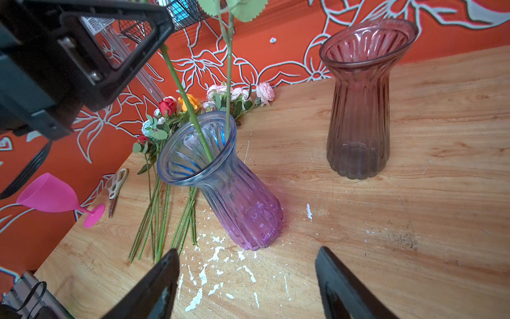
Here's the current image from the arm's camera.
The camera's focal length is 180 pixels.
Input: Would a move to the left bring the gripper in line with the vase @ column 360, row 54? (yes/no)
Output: No.
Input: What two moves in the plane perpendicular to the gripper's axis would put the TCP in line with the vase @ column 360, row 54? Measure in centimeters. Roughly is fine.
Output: 15 cm right, 9 cm up.
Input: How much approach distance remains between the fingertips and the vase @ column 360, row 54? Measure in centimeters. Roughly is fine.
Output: About 22 cm.
